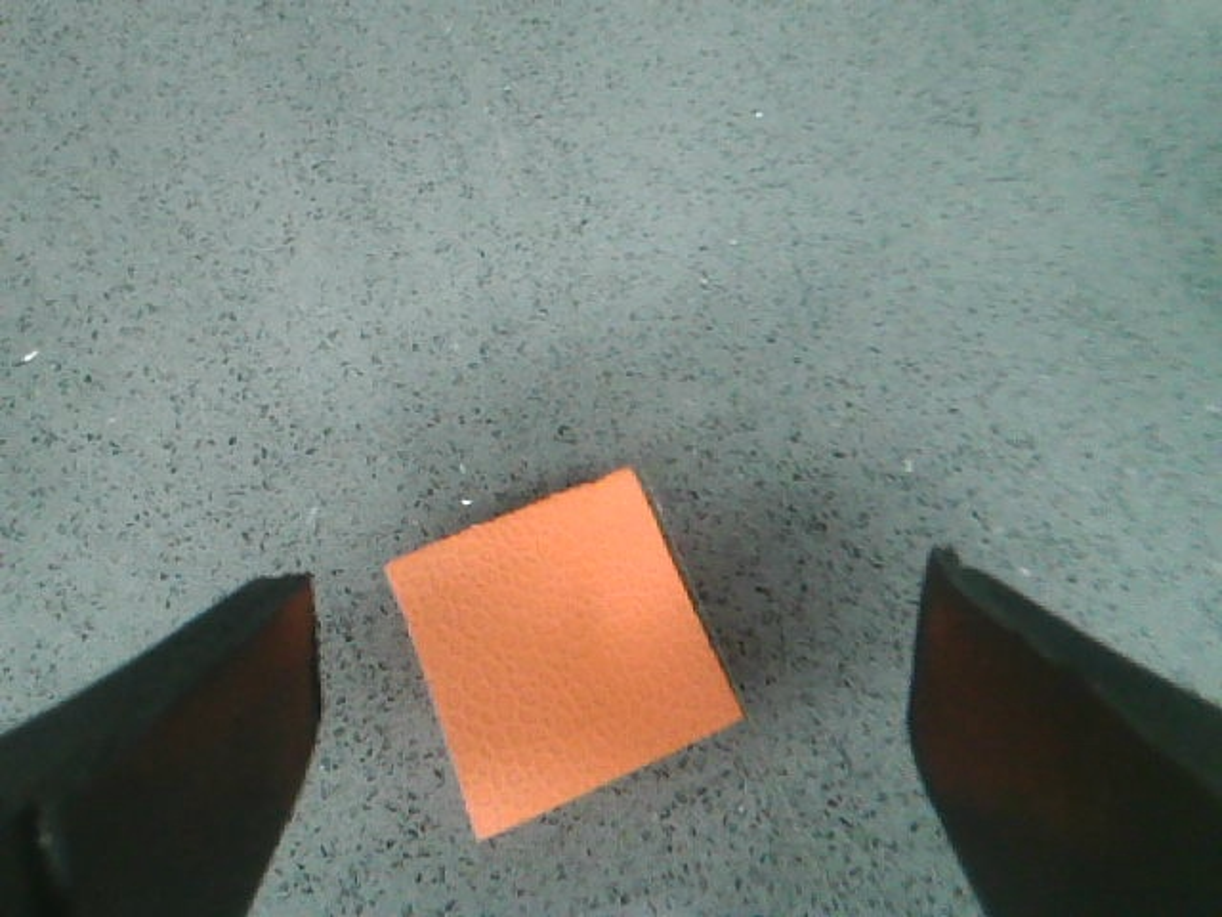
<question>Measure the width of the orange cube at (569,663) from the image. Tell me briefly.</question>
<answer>The orange cube at (569,663) is roughly 2.3 inches across.</answer>
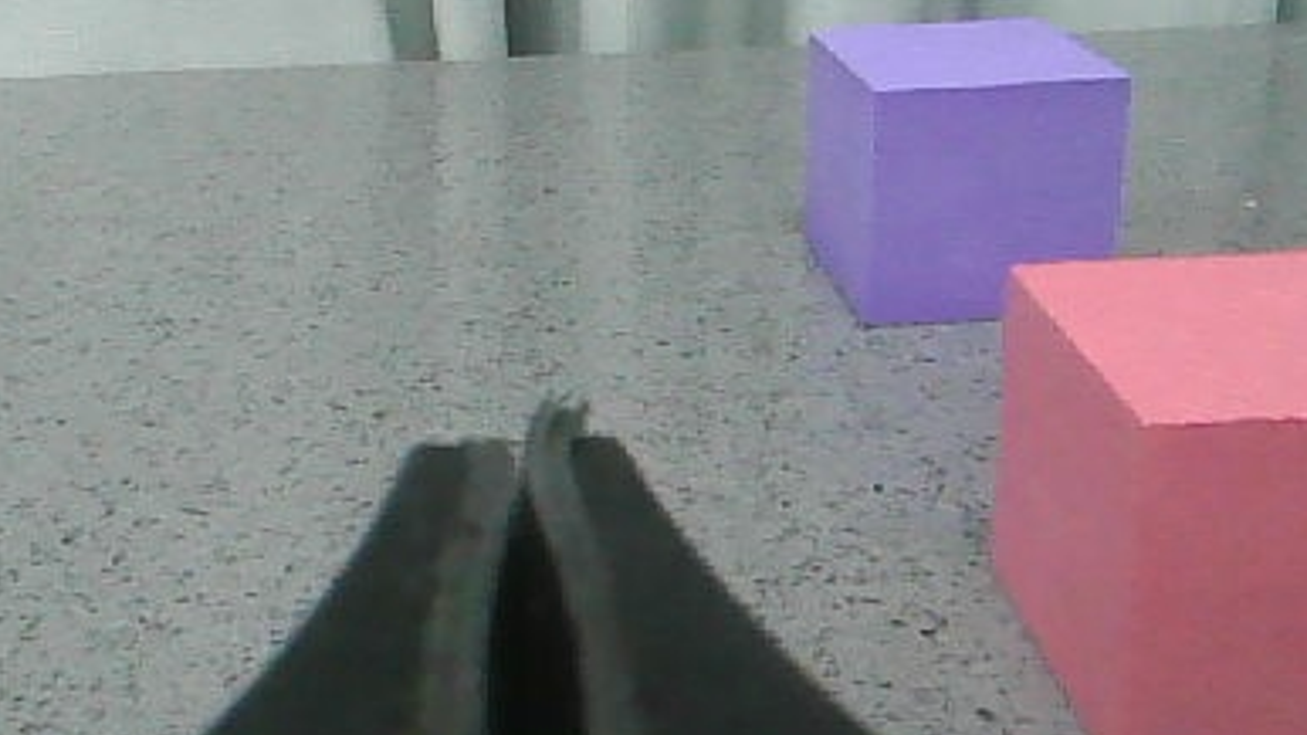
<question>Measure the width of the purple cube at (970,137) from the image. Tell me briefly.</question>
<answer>The purple cube at (970,137) is roughly 3.1 inches across.</answer>
